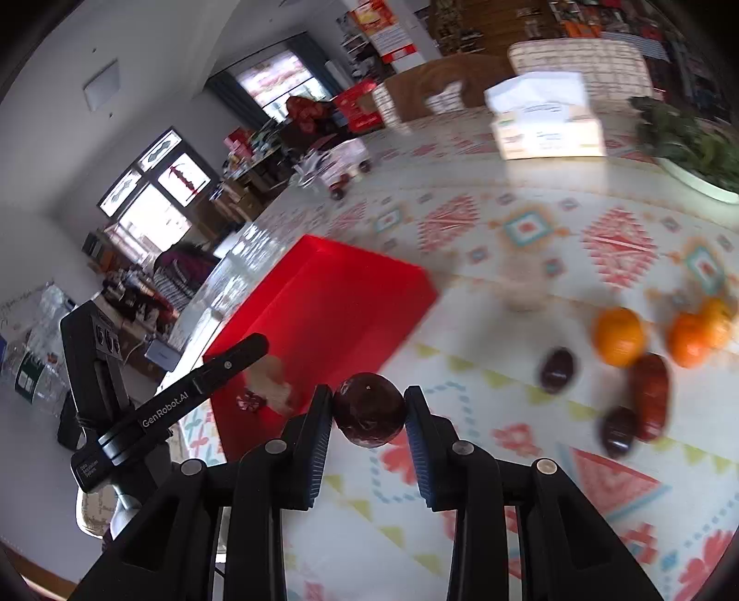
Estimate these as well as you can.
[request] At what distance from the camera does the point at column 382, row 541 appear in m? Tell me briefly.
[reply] 0.143 meters from the camera.
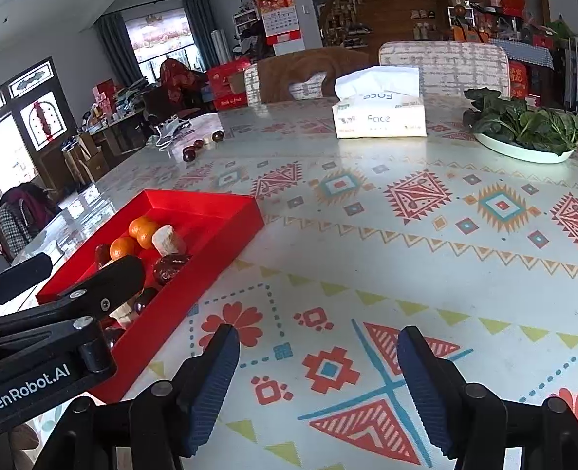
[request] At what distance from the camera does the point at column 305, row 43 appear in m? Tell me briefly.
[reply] 2.325 meters from the camera.
